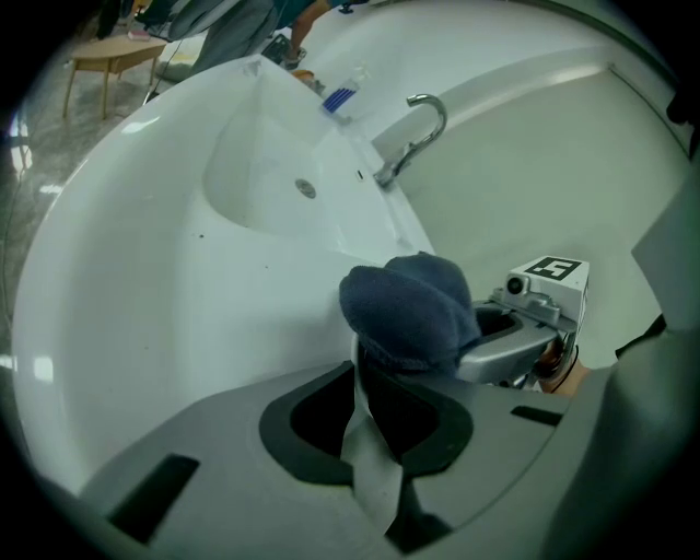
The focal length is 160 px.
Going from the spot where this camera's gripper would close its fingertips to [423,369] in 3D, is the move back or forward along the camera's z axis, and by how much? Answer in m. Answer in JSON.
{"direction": "back", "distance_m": 0.029}

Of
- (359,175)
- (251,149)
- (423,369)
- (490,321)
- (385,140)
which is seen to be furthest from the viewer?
(385,140)

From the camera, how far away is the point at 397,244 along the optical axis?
0.348 metres

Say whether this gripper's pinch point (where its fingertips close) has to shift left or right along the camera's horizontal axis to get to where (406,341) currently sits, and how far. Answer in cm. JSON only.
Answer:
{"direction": "right", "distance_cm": 2.5}

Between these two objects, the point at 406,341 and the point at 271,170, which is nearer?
the point at 406,341

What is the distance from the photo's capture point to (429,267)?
116mm

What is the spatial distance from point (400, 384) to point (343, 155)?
0.582m

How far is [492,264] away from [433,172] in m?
0.431

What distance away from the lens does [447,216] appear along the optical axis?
0.557m

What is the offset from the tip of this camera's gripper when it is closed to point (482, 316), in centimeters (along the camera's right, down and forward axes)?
(12.6, -1.5, 3.4)

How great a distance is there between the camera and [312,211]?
38.9cm

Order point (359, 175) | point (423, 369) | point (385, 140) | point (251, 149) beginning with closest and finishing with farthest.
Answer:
point (423, 369) < point (251, 149) < point (359, 175) < point (385, 140)

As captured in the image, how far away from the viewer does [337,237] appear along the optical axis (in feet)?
1.341

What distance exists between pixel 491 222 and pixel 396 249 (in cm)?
44.0

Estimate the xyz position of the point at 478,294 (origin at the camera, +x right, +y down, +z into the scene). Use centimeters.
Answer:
(43.5, 5.3, 49.7)

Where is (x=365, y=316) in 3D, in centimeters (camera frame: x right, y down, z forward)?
(0.8, 2.4, 10.5)

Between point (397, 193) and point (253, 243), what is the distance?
0.476 meters

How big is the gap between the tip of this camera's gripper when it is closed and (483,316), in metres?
0.132

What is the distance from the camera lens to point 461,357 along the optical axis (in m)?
0.092

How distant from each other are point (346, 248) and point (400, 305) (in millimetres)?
330

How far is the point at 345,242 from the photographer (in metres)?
0.406

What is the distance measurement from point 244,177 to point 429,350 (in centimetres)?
40.2

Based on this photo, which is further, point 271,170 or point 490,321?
point 271,170

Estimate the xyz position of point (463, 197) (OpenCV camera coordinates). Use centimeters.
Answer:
(41.3, -31.1, 52.1)

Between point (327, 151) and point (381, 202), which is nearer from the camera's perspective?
point (381, 202)

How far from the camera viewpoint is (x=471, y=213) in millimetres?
507

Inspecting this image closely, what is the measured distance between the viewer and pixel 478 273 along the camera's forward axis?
500 millimetres
